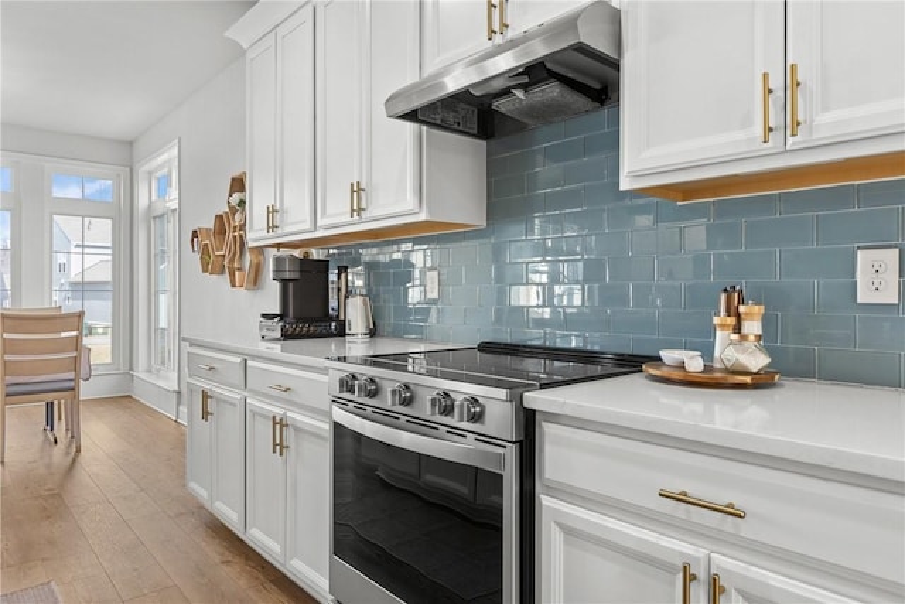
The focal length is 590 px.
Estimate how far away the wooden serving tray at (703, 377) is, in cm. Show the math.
Edge pixels: (642, 371), (779, 380)
Real size ≈ 31.3 cm
Size in pixels = sqrt((779 - 642)^2 + (380 - 371)^2) = 137 px
Depth = focal length * real size / size in pixels = 590 * 31.3 / 137 = 134.8 cm
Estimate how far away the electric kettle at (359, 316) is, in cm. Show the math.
Edge pixels: (359, 294), (359, 338)
Real size ≈ 20.5 cm
Size in pixels = 338 - 294 = 44 px
Depth = focal length * real size / size in pixels = 590 * 20.5 / 44 = 274.9 cm
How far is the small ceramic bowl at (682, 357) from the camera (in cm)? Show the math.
Edge pixels: (659, 354), (701, 356)
Real size ≈ 10.9 cm
Size in pixels = sqrt((701 - 659)^2 + (356 - 354)^2) = 42 px
Depth = focal length * real size / size in pixels = 590 * 10.9 / 42 = 153.1 cm
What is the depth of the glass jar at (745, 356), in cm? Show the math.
Edge pixels: (720, 359), (771, 359)
Real size ≈ 11.9 cm
Size in pixels = 771 - 720 = 51 px
Depth = focal length * real size / size in pixels = 590 * 11.9 / 51 = 137.7 cm
